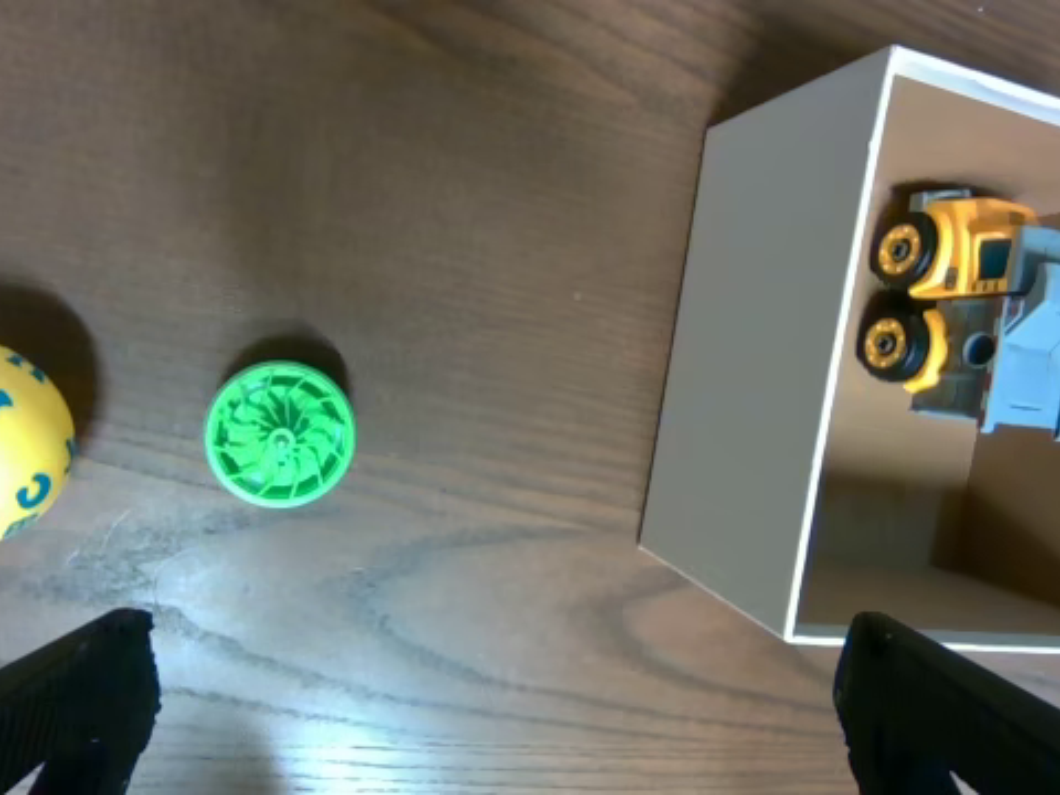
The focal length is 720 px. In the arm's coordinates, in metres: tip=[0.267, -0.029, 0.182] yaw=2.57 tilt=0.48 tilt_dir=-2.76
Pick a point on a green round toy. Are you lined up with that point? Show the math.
Green round toy: at (277, 433)
Spot straight below the gripper: (347, 459)
Error right in the image ~ -0.023 m
Error up in the image ~ 0.010 m
Image right, in the arm's axes = (cos(yaw), sin(yaw)) = (cos(2.57), sin(2.57)) = (-0.841, 0.541)
Image up, in the arm's axes = (-sin(yaw), cos(yaw)) = (-0.541, -0.841)
Move = error right * image right + error up * image up = -0.023 * (-0.841, 0.541) + 0.010 * (-0.541, -0.841) = (0.014, -0.021) m
Goal = tip + move = (0.267, -0.029) + (0.014, -0.021) = (0.281, -0.050) m
Length of the move = sqrt(0.014**2 + (-0.021)**2) = 0.025 m
Lined up (within 0.02 m)? 0.025 >= 0.02, so no
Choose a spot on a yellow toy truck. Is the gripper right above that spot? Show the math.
Yellow toy truck: at (994, 310)
Spot straight below the gripper: (347, 459)
Error right in the image ~ 0.256 m
Error up in the image ~ 0.057 m
Image right, in the arm's axes = (cos(yaw), sin(yaw)) = (cos(2.57), sin(2.57)) = (-0.841, 0.541)
Image up, in the arm's axes = (-sin(yaw), cos(yaw)) = (-0.541, -0.841)
Move = error right * image right + error up * image up = 0.256 * (-0.841, 0.541) + 0.057 * (-0.541, -0.841) = (-0.246, 0.091) m
Goal = tip + move = (0.267, -0.029) + (-0.246, 0.091) = (0.021, 0.062) m
Length of the move = sqrt((-0.246)**2 + 0.091**2) = 0.262 m
Lined up (within 0.02 m)? 0.262 >= 0.02, so no
